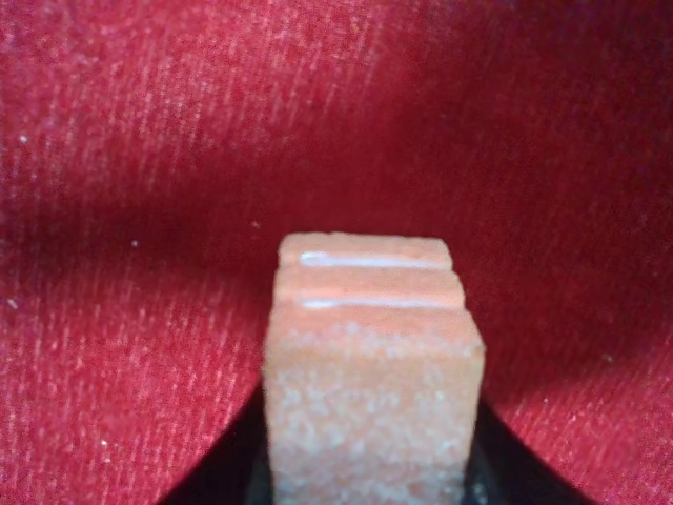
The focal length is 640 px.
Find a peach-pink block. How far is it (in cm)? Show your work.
Pixel: (368, 368)
Endpoints: (263, 368), (483, 368)
Size in pixels = 483 - 263 = 220 px
Actual size: about 2.7 cm
Distance from the camera = focal length * actual size / size in pixels = 640 * 2.7 / 220 = 7.9 cm
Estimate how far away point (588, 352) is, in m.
0.123
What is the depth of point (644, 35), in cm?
9.8
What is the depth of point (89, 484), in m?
0.133
